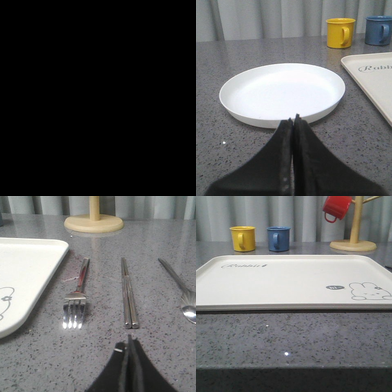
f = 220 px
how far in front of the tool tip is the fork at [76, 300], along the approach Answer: roughly 129 mm
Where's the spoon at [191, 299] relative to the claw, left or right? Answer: right
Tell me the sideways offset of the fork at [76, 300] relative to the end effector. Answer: left 58 mm
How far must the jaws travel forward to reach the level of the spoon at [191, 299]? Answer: roughly 161 mm
